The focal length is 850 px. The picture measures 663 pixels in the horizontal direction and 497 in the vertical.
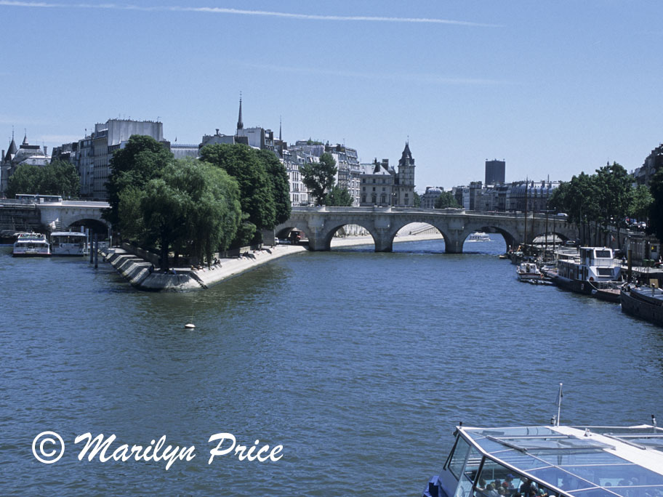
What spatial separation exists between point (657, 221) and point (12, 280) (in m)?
53.5

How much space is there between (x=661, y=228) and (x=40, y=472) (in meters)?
61.2

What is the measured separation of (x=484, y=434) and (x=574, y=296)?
178 ft

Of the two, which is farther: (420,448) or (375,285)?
(375,285)

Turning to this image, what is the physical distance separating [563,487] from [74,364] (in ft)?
84.5

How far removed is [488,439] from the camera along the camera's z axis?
1629 cm

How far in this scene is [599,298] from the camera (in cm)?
6535

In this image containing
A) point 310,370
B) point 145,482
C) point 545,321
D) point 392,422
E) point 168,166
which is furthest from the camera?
point 168,166

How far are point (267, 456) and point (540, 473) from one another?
37.3 feet

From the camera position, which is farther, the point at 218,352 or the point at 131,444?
the point at 218,352

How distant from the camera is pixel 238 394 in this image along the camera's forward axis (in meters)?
31.2

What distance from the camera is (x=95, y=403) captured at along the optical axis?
96.5ft

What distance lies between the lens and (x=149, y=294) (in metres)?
61.0

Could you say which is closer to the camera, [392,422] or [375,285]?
[392,422]

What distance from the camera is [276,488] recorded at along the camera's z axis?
22.2m

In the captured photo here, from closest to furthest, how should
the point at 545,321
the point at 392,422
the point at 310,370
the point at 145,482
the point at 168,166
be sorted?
the point at 145,482 < the point at 392,422 < the point at 310,370 < the point at 545,321 < the point at 168,166

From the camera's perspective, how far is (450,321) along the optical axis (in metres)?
50.1

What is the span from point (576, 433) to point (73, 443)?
1499 centimetres

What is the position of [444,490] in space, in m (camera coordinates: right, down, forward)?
(2.40, 5.14, 17.98)

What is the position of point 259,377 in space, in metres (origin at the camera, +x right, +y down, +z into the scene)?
(-2.84, 5.12, 33.73)

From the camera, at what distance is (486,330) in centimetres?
4676

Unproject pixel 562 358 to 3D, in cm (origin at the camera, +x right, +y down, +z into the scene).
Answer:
(1068, 510, 3917)

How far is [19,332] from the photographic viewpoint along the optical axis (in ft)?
141
